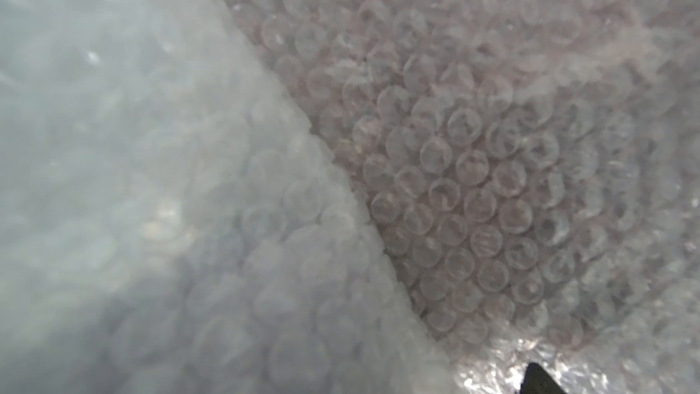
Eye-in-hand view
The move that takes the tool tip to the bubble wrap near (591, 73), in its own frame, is 4.7 cm to the right, 7.2 cm up and 2.6 cm forward.
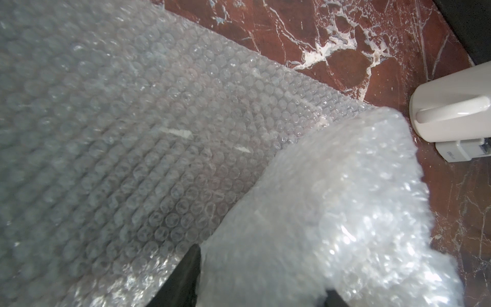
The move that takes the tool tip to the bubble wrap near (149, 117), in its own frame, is 6.8 cm to the left, 5.3 cm up and 5.8 cm forward.
